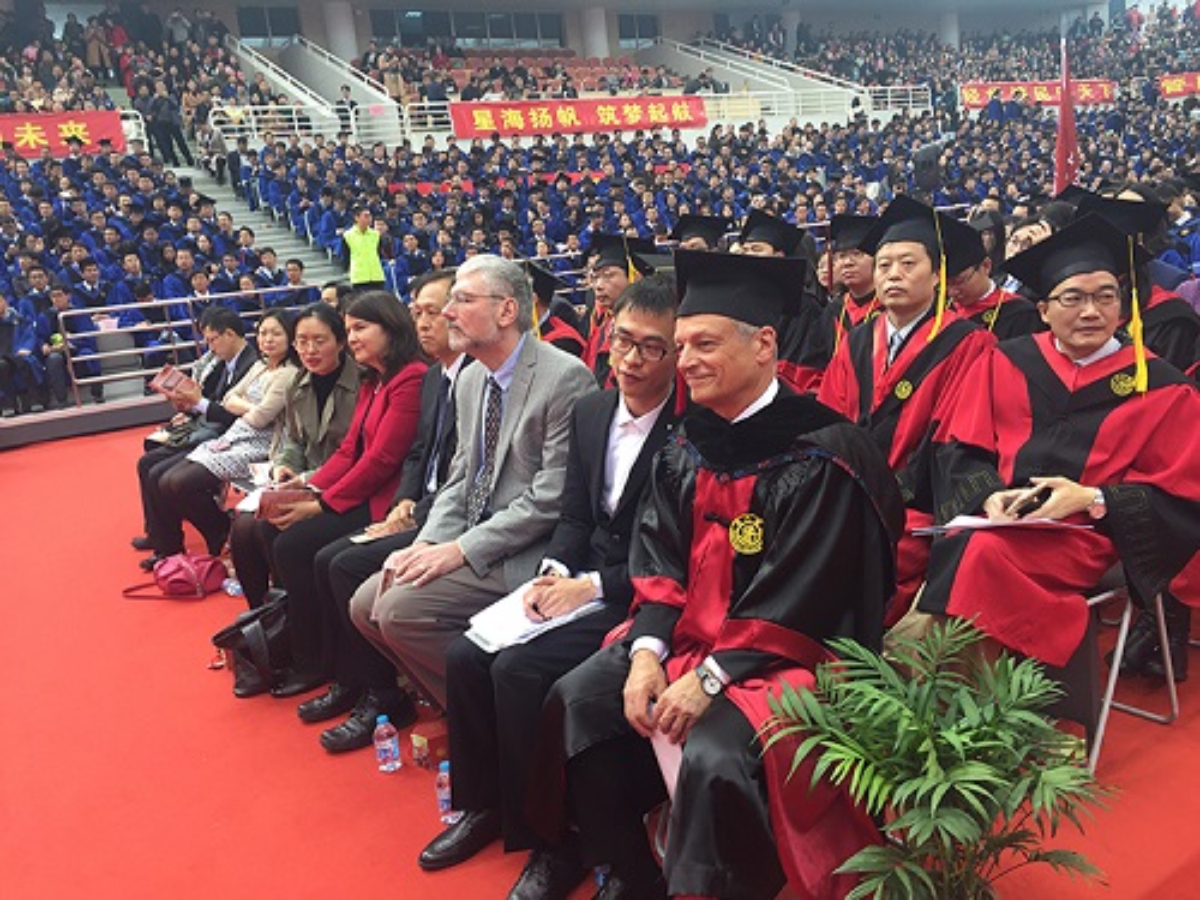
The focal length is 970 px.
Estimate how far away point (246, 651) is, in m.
3.65
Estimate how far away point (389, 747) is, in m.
3.07
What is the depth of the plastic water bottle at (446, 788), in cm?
281.2
